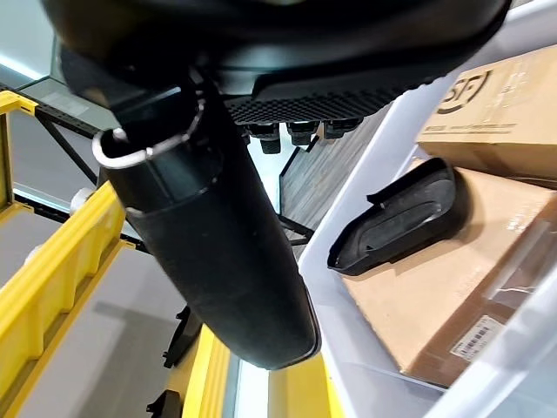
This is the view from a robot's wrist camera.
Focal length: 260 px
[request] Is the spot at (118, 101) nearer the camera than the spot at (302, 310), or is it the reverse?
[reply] The spot at (118, 101), it seems.
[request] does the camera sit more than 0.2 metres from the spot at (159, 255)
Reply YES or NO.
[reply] NO
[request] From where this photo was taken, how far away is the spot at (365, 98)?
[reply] 0.068 metres.
